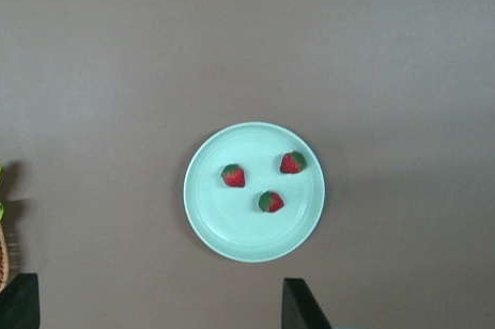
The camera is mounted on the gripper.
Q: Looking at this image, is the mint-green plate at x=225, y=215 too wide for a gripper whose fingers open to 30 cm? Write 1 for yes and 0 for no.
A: 0
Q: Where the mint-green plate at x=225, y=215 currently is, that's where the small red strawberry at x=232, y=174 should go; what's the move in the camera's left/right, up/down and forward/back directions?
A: Left by 0.8 cm / down by 6.2 cm / forward by 3.0 cm
